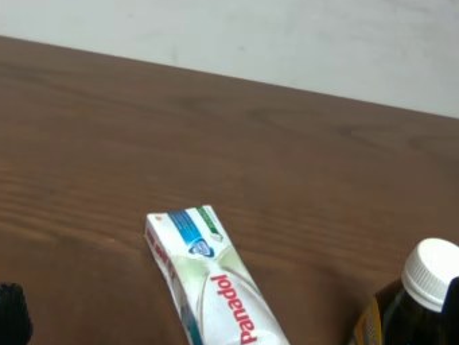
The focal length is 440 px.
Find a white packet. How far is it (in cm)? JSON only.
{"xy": [238, 341], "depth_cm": 24.3}
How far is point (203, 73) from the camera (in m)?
0.619
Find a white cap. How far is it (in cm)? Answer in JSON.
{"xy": [439, 262], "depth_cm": 20.6}
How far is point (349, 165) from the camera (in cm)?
48.3
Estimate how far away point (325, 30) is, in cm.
57.8
